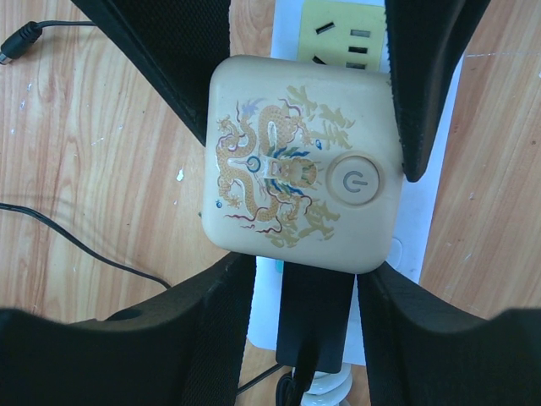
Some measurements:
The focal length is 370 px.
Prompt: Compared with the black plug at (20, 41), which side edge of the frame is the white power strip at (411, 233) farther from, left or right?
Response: left

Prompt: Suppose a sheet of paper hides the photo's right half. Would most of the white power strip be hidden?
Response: yes

